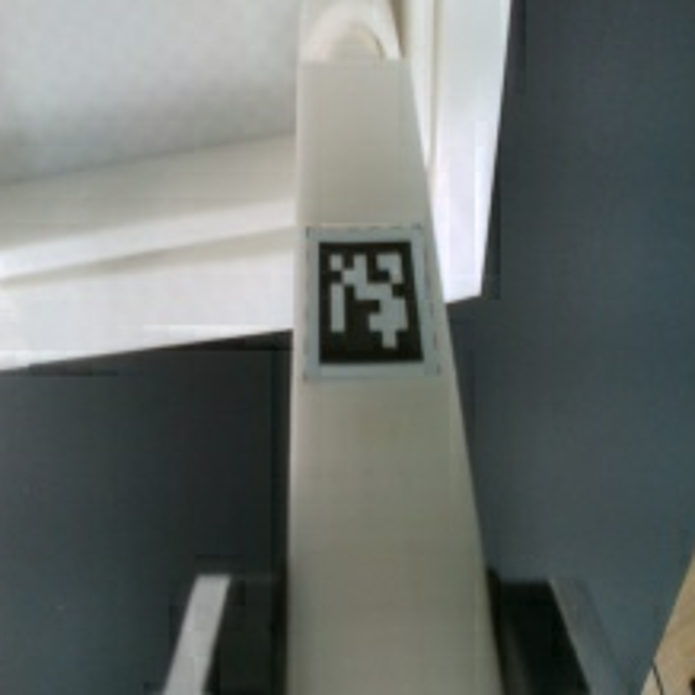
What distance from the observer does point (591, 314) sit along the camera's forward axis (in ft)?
0.779

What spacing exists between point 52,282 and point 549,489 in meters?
0.249

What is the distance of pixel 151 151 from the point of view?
0.190m

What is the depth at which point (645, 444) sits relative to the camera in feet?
0.906

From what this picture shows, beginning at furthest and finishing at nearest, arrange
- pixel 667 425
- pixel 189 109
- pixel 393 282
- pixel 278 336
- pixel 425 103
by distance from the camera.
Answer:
pixel 667 425 → pixel 278 336 → pixel 189 109 → pixel 425 103 → pixel 393 282

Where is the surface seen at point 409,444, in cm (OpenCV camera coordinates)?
(1.0, 0.9, 8.2)

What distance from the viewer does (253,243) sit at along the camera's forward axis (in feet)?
0.579

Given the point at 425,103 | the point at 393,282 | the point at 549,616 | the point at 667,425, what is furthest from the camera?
the point at 667,425

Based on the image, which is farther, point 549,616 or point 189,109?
point 189,109

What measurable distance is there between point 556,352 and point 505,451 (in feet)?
0.140

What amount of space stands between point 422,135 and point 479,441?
130 mm

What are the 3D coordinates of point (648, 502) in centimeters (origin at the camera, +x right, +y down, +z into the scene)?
(17.7, 5.1, 29.6)

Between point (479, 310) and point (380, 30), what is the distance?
0.098m

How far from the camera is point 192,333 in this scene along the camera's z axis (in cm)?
18.9

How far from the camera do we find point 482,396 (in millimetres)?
253

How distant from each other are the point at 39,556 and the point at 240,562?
108 millimetres

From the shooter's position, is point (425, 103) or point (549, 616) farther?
point (425, 103)

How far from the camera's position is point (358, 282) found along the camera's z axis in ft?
0.312

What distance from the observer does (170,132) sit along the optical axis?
18.8 centimetres

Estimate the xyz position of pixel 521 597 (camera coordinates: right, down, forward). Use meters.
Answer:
(0.026, 0.021, 0.076)

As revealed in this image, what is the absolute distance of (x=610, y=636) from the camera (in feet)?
1.151

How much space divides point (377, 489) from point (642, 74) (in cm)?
17.3
